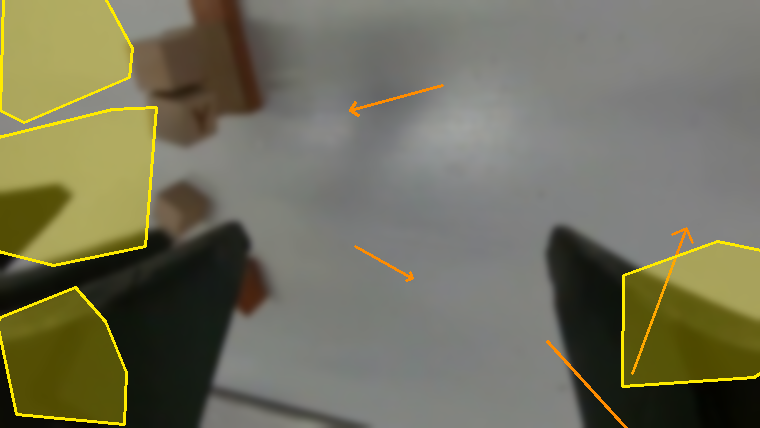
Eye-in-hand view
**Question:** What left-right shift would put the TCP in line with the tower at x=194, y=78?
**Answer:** left by 13.5cm

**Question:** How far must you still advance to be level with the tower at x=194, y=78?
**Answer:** 17.6cm

